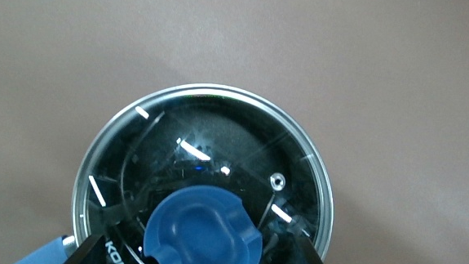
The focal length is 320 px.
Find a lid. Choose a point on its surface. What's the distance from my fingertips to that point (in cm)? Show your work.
Where the fingertips would meet: at (200, 242), depth ≈ 16.4 cm
Lid: at (188, 136), depth ≈ 24.7 cm
Forward = object depth - fingertip depth = 24.7 - 16.4 = 8.3 cm
Right of the fingertips ≈ -1.5 cm
Down from the fingertips ≈ -5.2 cm
Distance = sqrt(forward^2 + right^2 + down^2) = sqrt(8.3^2 + (-1.5)^2 + (-5.2)^2) = 9.9 cm
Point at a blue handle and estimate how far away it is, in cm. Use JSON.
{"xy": [48, 258], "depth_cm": 21.4}
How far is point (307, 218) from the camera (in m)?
0.232
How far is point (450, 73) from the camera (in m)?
0.300
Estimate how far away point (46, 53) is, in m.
0.282
